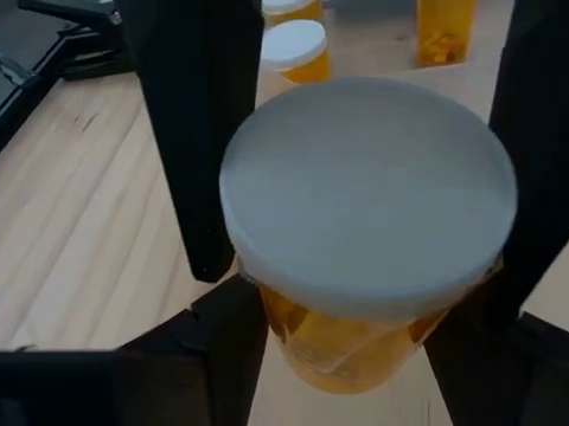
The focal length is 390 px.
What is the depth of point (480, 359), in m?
0.07
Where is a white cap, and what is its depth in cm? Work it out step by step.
Position in the image: (368, 189)
Edge pixels: (220, 194), (515, 203)
Size in the image = √((515 - 220)² + (203 - 194)²) = 295 px
Real size ≈ 4.6 cm
Distance = focal length · real size / size in the image = 390 · 4.6 / 295 = 6.1 cm
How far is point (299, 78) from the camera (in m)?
0.24
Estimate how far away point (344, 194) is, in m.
0.06
